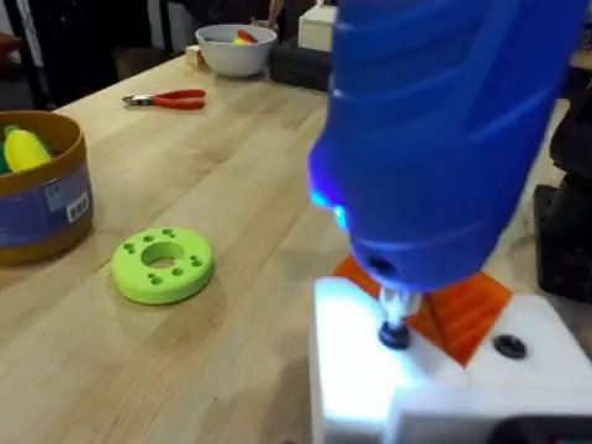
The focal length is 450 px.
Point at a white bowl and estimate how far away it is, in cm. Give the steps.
Pixel: (238, 61)
Endpoints: (201, 51), (269, 51)
Size in pixels = 269 - 201 = 68 px
Real size ≈ 12.4 cm
Depth = focal length · real size / size in pixels = 450 · 12.4 / 68 = 82.1 cm
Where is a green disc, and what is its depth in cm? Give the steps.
Pixel: (162, 260)
Endpoints: (111, 271), (211, 260)
Size in pixels = √((211 - 111)² + (271 - 260)²) = 101 px
Real size ≈ 8.5 cm
Depth = focal length · real size / size in pixels = 450 · 8.5 / 101 = 37.9 cm
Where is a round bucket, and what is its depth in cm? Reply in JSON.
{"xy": [16, 215], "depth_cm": 37.4}
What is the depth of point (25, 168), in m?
0.362
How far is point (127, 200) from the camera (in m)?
0.507
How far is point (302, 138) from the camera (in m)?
0.656
